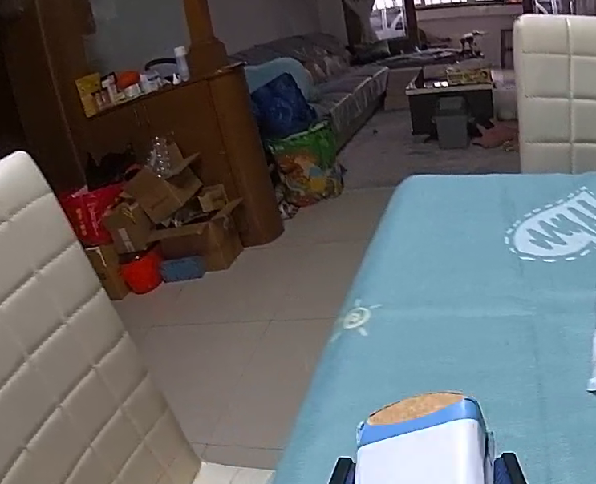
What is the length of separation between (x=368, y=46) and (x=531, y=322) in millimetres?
5736

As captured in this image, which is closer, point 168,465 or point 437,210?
point 437,210

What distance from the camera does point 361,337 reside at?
35.1cm

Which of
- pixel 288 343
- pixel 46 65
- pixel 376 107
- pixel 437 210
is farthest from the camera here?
pixel 376 107

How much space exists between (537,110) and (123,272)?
2.11 m

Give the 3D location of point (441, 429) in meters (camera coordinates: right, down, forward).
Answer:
(0.031, 0.041, 0.098)

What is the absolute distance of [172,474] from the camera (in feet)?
2.03

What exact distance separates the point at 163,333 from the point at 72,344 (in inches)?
59.02

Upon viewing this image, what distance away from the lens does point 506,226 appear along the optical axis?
44.3 cm

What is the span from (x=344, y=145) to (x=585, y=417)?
3.38 metres

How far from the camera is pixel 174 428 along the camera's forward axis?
2.081 ft

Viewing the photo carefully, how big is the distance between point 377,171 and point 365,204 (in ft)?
1.66

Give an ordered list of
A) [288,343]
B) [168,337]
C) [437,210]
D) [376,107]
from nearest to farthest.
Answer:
[437,210] < [288,343] < [168,337] < [376,107]

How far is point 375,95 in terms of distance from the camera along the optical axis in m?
4.29

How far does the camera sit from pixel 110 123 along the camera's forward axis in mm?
2356

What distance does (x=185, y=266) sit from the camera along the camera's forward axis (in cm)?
231.7

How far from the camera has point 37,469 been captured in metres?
0.44

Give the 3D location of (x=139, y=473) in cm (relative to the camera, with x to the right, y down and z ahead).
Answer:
(-22.0, 27.9, 56.4)

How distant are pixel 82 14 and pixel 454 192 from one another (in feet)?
8.28

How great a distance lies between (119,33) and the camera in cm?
241.8

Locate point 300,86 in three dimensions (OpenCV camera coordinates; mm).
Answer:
(-23, -915, 2812)

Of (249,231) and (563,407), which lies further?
(249,231)

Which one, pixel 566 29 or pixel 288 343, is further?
pixel 288 343
